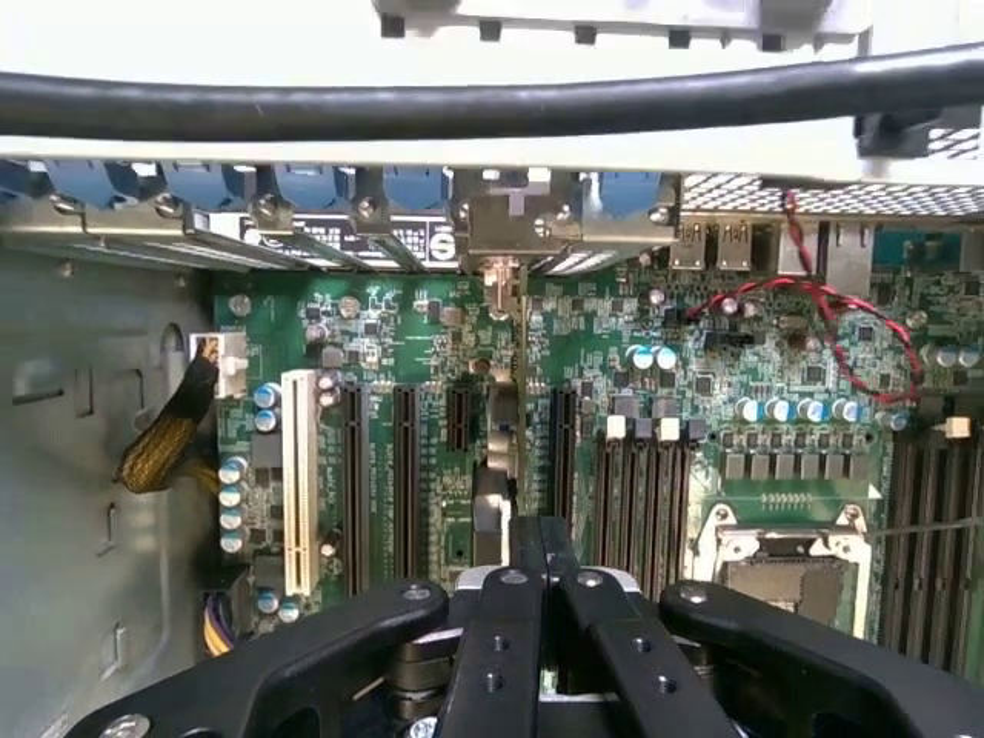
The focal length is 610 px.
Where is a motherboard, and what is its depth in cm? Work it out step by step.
Position in the image: (397, 414)
Endpoints: (219, 435), (963, 435)
Size in pixels = 963 − 219 = 744 px
Actual size ≈ 28.9 cm
Distance = focal length × actual size / size in pixels = 610 × 28.9 / 744 = 23.7 cm
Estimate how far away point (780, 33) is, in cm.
25.0
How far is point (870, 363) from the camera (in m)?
0.245
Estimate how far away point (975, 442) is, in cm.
24.1
